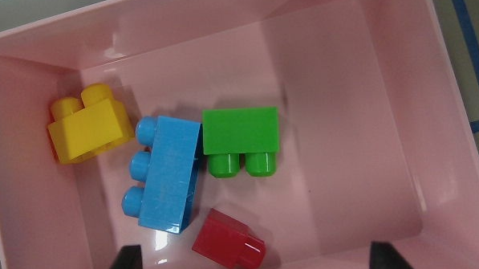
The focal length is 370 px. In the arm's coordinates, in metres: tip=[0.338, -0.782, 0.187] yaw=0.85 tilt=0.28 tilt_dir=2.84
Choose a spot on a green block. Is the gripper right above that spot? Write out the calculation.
Green block: at (234, 132)
Spot straight below the gripper: (263, 208)
Offset right in the image: about -0.021 m
Offset up in the image: about 0.065 m
Image right, in the arm's axes = (cos(yaw), sin(yaw)) = (cos(0.85), sin(0.85)) = (0.660, 0.751)
Image up, in the arm's axes = (-sin(yaw), cos(yaw)) = (-0.751, 0.660)
Move = offset right * image right + offset up * image up = -0.021 * (0.660, 0.751) + 0.065 * (-0.751, 0.660) = (-0.063, 0.027) m
New position = tip + move = (0.338, -0.782) + (-0.063, 0.027) = (0.275, -0.755) m
Distance to move = sqrt((-0.063)^2 + 0.027^2) = 0.069 m
Lined up (within 0.02 m)? 0.069 >= 0.02, so no
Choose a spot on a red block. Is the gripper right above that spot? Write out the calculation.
Red block: at (223, 241)
Spot straight below the gripper: (263, 208)
Offset right in the image: about -0.033 m
Offset up in the image: about -0.024 m
Image right, in the arm's axes = (cos(yaw), sin(yaw)) = (cos(0.85), sin(0.85)) = (0.660, 0.751)
Image up, in the arm's axes = (-sin(yaw), cos(yaw)) = (-0.751, 0.660)
Move = offset right * image right + offset up * image up = -0.033 * (0.660, 0.751) + (-0.024) * (-0.751, 0.660) = (-0.004, -0.041) m
New position = tip + move = (0.338, -0.782) + (-0.004, -0.041) = (0.334, -0.823) m
Distance to move = sqrt((-0.004)^2 + (-0.041)^2) = 0.041 m
Lined up (within 0.02 m)? 0.041 >= 0.02, so no
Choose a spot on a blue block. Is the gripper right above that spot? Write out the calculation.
Blue block: at (161, 205)
Spot straight below the gripper: (263, 208)
Offset right in the image: about -0.085 m
Offset up in the image: about 0.006 m
Image right, in the arm's axes = (cos(yaw), sin(yaw)) = (cos(0.85), sin(0.85)) = (0.660, 0.751)
Image up, in the arm's axes = (-sin(yaw), cos(yaw)) = (-0.751, 0.660)
Move = offset right * image right + offset up * image up = -0.085 * (0.660, 0.751) + 0.006 * (-0.751, 0.660) = (-0.061, -0.060) m
New position = tip + move = (0.338, -0.782) + (-0.061, -0.060) = (0.277, -0.842) m
Distance to move = sqrt((-0.061)^2 + (-0.060)^2) = 0.086 m
Lined up (within 0.02 m)? 0.086 >= 0.02, so no
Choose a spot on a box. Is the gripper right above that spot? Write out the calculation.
Box: at (319, 29)
Spot straight below the gripper: (263, 208)
Offset right in the image: about 0.057 m
Offset up in the image: about 0.161 m
Image right, in the arm's axes = (cos(yaw), sin(yaw)) = (cos(0.85), sin(0.85)) = (0.660, 0.751)
Image up, in the arm's axes = (-sin(yaw), cos(yaw)) = (-0.751, 0.660)
Move = offset right * image right + offset up * image up = 0.057 * (0.660, 0.751) + 0.161 * (-0.751, 0.660) = (-0.083, 0.149) m
New position = tip + move = (0.338, -0.782) + (-0.083, 0.149) = (0.255, -0.633) m
Distance to move = sqrt((-0.083)^2 + 0.149^2) = 0.171 m
Lined up (within 0.02 m)? 0.171 >= 0.02, so no
